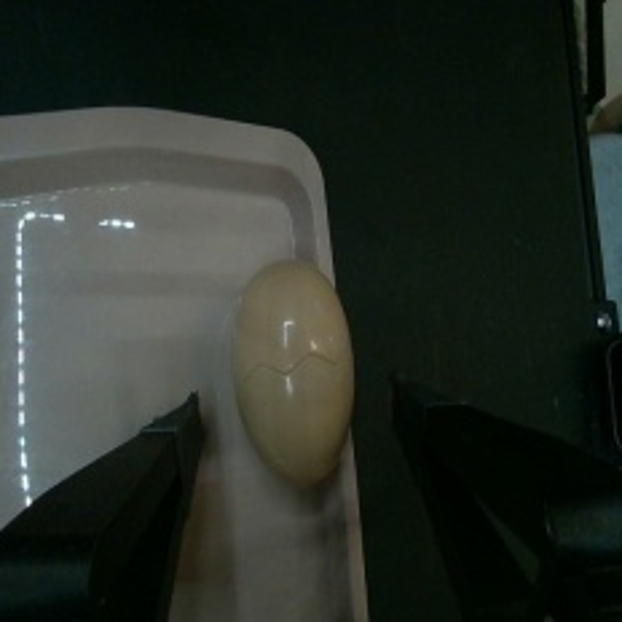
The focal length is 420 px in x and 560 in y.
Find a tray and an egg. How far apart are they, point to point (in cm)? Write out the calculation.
Tray: pixel (81, 237), depth ~ 16.8 cm
Egg: pixel (293, 368), depth ~ 14.7 cm
Gap across the image ~ 9.3 cm
Depth gap = 16.8 - 14.7 = 2.1 cm
Straight-line distance = sqrt(gap across the image**2 + depth gap**2) = sqrt(9.3**2 + 2.1**2) = 9.5 cm
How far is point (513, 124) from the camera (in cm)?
23.5
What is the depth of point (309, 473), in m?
0.154
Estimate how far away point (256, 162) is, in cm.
18.5
